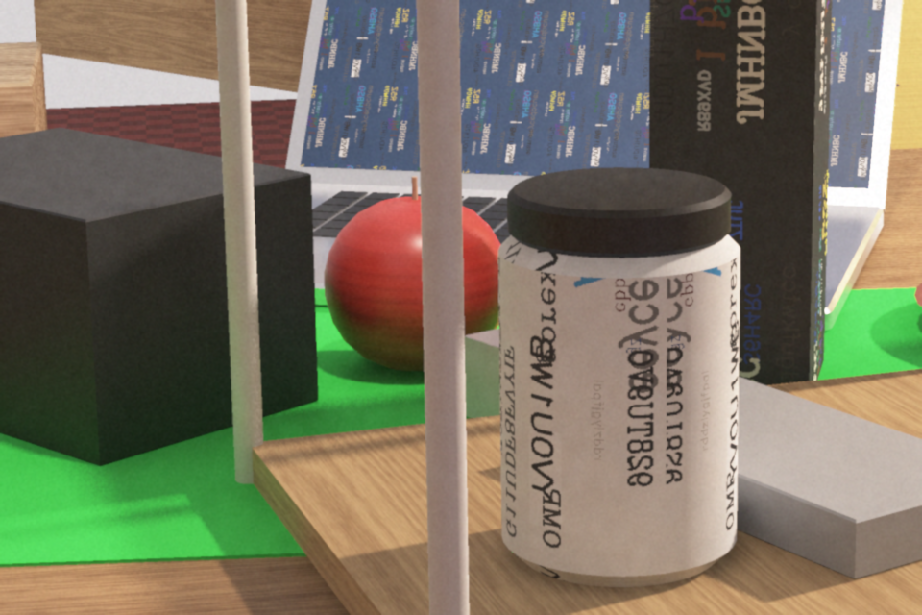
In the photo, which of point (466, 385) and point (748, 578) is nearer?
point (748, 578)

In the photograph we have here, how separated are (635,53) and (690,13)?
1.365 ft

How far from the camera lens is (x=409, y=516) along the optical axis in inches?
32.98

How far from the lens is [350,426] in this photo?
989 mm

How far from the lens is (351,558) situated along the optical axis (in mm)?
798

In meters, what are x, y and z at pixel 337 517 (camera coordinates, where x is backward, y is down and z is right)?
(-0.838, 0.073, -0.043)

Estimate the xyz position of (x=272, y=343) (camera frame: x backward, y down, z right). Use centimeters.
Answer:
(-99.9, 1.5, -7.8)

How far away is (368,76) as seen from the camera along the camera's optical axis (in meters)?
1.424

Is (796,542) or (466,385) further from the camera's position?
(466,385)

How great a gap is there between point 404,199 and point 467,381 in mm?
104

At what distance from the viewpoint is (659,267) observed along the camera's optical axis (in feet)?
2.429

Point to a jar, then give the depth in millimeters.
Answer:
[618,375], 745 millimeters

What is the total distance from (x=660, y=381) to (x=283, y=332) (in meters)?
0.289

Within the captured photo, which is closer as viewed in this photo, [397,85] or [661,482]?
[661,482]

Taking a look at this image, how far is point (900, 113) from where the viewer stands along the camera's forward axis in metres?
2.376

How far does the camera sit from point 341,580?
79.7cm

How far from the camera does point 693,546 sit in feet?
2.514

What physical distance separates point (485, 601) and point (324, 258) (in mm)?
486
